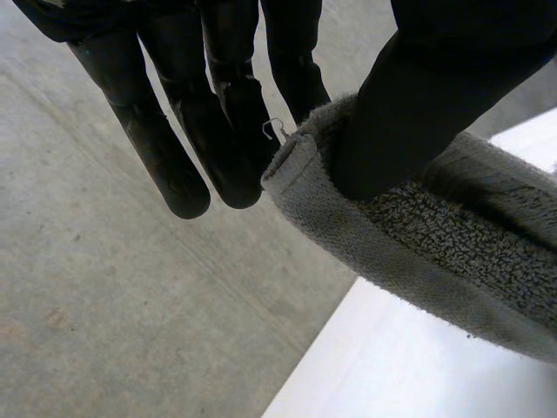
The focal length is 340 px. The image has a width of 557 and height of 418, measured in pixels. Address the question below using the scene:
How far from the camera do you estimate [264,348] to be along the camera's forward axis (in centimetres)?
70.0

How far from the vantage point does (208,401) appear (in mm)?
641

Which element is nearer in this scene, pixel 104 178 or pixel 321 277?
pixel 104 178

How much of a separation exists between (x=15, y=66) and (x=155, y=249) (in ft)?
1.423

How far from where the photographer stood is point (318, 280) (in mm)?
779

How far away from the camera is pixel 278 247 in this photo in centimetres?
76.0

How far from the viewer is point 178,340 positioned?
0.645m

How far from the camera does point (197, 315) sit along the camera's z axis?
66.7 centimetres

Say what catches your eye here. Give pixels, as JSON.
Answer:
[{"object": "towel", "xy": [435, 252]}]

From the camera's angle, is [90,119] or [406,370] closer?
[406,370]

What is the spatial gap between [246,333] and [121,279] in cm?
26.6

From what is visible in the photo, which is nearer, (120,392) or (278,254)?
(120,392)

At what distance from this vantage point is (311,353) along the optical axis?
708 mm

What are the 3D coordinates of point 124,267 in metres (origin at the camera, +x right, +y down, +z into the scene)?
(-0.289, 0.105, 0.637)

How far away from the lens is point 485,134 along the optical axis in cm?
111.7

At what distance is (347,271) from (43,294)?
612 mm

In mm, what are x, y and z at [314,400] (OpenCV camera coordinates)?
(59, 318, 573)

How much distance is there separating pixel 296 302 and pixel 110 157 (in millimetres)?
485
